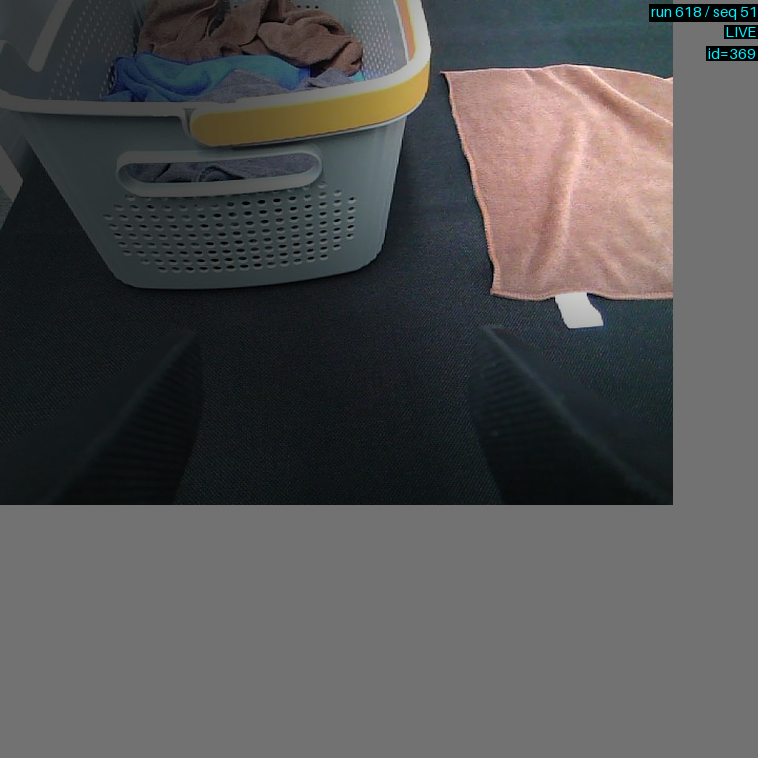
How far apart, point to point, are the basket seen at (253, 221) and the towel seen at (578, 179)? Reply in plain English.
Between the basket seen at (253, 221) and the towel seen at (578, 179), the distance is 31.9 cm.

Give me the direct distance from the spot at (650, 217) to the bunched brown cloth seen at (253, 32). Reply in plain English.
The actual distance between the spot at (650, 217) and the bunched brown cloth seen at (253, 32) is close to 42.7 cm.

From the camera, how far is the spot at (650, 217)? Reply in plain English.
The spot at (650, 217) appears at a camera distance of 45.9 cm.

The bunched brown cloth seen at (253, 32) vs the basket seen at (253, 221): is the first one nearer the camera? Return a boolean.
false

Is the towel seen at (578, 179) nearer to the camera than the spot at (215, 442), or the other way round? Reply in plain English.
Of the spot at (215, 442) and the towel seen at (578, 179), the one in front from the camera's view is the spot at (215, 442).

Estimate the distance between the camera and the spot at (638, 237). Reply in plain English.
The camera depth at the spot at (638, 237) is 44.5 cm.

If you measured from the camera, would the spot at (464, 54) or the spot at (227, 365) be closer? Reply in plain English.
Checking the spot at (464, 54) against the spot at (227, 365), the one with less depth is the spot at (227, 365).

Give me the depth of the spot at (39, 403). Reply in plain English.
From the viewpoint of this photo, the spot at (39, 403) is 35.3 cm away.

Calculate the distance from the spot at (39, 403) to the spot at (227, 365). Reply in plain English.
The segment joining the spot at (39, 403) and the spot at (227, 365) has a length of 12.5 cm.

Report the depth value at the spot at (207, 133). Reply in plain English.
The camera sees the spot at (207, 133) at a depth of 27.6 cm.

